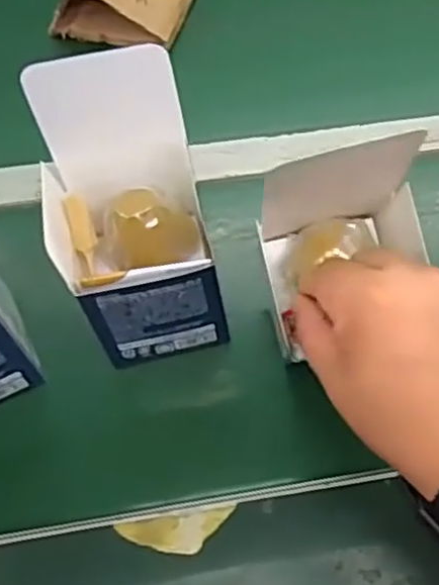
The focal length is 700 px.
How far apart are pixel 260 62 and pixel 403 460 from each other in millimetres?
653

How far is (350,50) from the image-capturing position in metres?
0.844

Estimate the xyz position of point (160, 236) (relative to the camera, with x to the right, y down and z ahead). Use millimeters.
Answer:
(-35, -36, 449)

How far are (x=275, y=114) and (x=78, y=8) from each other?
302 mm

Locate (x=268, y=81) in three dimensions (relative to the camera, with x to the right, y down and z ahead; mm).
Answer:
(64, -264, 863)

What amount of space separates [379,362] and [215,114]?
2.093 feet

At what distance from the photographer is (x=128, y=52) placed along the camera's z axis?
0.393m

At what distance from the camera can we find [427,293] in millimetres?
292

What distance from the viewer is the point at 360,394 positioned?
1.016 ft

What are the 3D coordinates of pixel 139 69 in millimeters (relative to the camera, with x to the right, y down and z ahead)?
(-43, -127, 403)

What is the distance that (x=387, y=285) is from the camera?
30.0cm

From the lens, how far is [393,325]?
29.1 centimetres

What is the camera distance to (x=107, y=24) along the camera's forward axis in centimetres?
65.8

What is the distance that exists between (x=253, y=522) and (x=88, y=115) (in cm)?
25.8

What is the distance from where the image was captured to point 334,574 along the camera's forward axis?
40.1 cm

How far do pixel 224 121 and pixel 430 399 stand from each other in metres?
0.656

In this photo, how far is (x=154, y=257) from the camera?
0.454 meters

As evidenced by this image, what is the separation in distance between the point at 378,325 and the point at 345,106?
647mm
